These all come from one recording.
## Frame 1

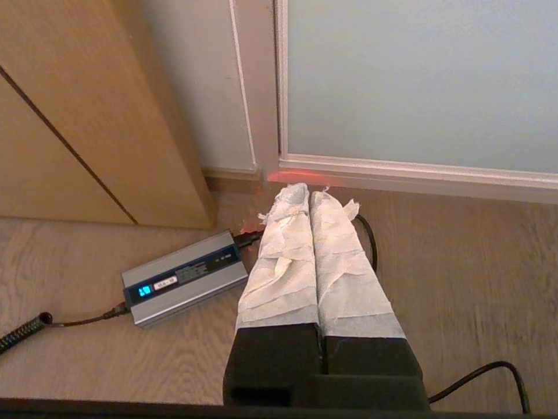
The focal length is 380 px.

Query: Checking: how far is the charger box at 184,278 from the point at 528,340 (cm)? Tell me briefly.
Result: Around 60.8 centimeters, point to point.
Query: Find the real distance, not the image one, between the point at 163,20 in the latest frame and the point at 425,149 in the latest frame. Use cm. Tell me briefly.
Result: Roughly 48.0 centimeters.
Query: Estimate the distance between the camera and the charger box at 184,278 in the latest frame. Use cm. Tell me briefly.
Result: Roughly 66.1 centimeters from the viewpoint.
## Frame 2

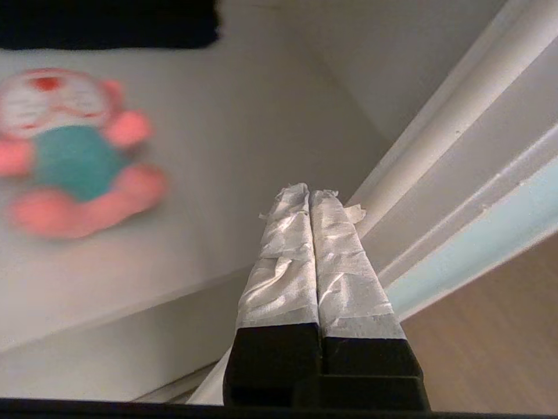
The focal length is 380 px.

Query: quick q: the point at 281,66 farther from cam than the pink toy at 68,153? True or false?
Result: true
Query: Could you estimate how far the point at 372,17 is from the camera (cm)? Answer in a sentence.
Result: The depth is 56.9 centimeters.
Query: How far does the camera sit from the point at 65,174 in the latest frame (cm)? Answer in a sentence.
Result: The depth is 39.5 centimeters.
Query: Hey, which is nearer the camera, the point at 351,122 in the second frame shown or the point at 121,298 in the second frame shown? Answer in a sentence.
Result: The point at 121,298 in the second frame shown is closer to the camera.
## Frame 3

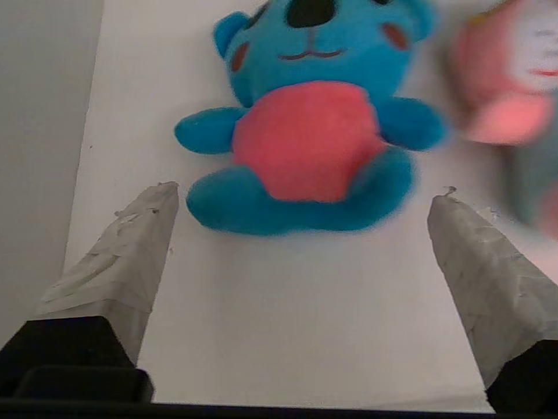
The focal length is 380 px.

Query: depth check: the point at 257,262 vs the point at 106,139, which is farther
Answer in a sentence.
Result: The point at 106,139, it's more distant.
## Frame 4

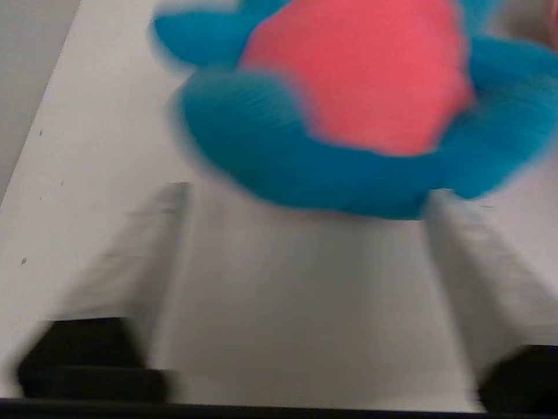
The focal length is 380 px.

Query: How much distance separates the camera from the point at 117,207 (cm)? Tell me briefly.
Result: Somewhere near 17.5 centimeters.
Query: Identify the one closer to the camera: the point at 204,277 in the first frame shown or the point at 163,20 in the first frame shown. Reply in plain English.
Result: Going with the point at 163,20 in the first frame shown.
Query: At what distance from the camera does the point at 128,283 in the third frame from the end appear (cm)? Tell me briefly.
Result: About 34.3 centimeters.
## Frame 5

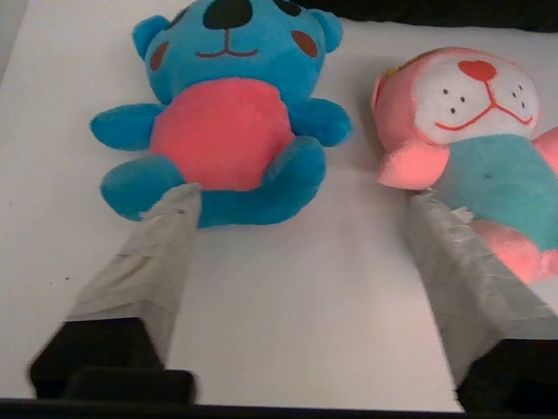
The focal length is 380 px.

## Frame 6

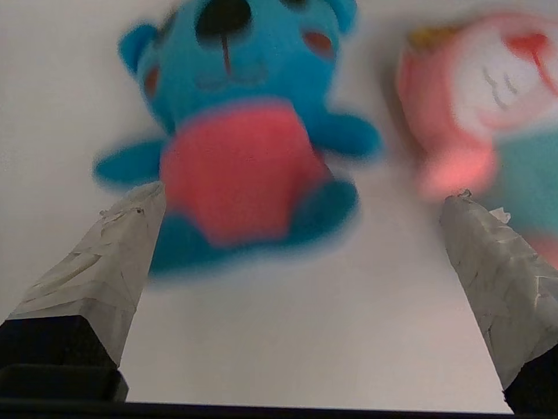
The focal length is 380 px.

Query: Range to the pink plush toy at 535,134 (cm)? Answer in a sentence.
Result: The pink plush toy at 535,134 sits about 21.5 centimeters away.
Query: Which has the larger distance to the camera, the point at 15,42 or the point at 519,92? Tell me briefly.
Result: Probably the point at 15,42.
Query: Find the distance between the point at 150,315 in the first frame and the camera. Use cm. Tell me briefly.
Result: 63.4 centimeters from the camera.
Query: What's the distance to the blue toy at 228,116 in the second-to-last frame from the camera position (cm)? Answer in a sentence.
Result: It's roughly 21.2 centimeters from the lens.
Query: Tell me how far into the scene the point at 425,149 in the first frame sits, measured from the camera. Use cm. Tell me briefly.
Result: Roughly 68.6 centimeters from the viewpoint.
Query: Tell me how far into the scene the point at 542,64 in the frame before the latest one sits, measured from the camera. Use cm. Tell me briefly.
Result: About 40.2 centimeters.
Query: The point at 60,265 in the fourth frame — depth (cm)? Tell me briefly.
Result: Estimated at 16.1 centimeters.
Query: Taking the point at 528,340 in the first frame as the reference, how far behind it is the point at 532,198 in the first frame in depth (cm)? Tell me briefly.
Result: By about 10.4 centimeters.
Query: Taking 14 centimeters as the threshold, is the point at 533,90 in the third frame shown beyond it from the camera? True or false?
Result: true
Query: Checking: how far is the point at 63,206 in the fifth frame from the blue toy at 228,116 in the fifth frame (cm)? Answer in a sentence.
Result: The distance is about 12.3 centimeters.
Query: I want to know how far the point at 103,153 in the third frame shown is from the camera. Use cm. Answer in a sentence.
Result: That's 27.5 centimeters.
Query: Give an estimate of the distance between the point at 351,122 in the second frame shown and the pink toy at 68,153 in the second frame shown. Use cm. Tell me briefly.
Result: About 42.6 centimeters, straight-line.
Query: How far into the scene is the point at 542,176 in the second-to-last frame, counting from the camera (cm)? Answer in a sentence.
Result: I'd say 23.3 centimeters.
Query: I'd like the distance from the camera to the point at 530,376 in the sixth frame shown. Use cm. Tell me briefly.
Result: Roughly 8.7 centimeters.
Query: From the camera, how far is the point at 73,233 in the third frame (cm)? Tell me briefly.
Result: About 24.7 centimeters.
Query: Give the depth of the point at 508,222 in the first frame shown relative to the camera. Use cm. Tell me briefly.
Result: Somewhere near 75.4 centimeters.
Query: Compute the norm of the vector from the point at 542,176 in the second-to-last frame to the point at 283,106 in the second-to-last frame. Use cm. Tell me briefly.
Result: ~16.4 centimeters
